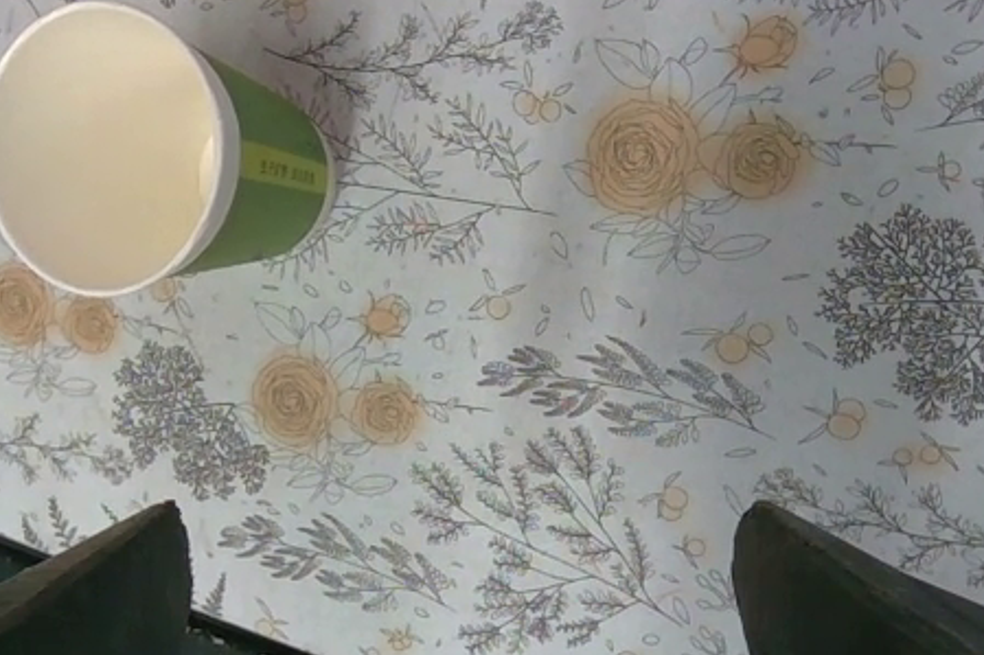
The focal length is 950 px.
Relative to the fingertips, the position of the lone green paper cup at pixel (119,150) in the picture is higher.
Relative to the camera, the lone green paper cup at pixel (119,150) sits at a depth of 33.3 centimetres.
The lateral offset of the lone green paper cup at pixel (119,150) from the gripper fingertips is 12.1 centimetres left.
